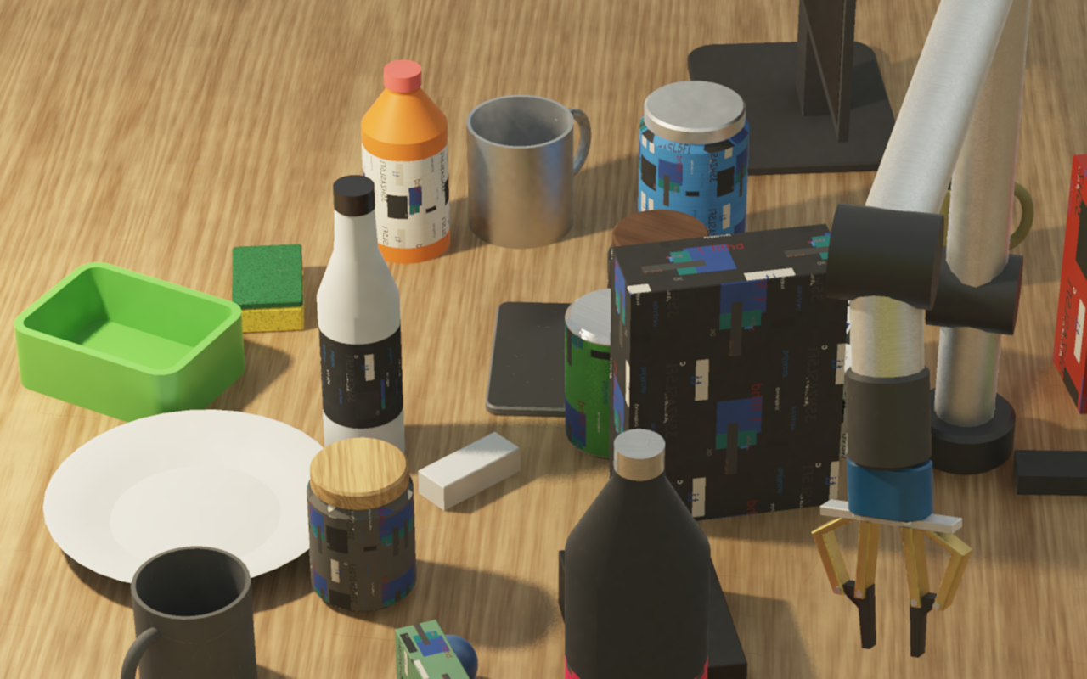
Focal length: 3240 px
How much distance lies between the block at (x=469, y=471) and the surface at (x=547, y=193), point to point? Tell me briefly.
Somewhere around 0.4 m.

What's the distance to the bottle at (x=359, y=326) from the camera position? Tell me briefly.
About 2.3 m.

depth from camera for the bin at (x=129, y=344)
Tell me briefly.
The camera is 2.6 m from the bin at (x=129, y=344).

Camera-to-block at (x=469, y=471) range? Tell me briefly.
2.4 m from the camera.

Given the surface at (x=539, y=98) and the surface at (x=647, y=261), return the one closer to the camera. Tell me briefly.
The surface at (x=647, y=261), by the look of it.

Give the 3D distance separating the bin at (x=129, y=344) and the surface at (x=26, y=227). Tell me briefly.
Around 0.2 m.

Distance of the surface at (x=26, y=227) from camera < 4 m? (Y/N)
Y

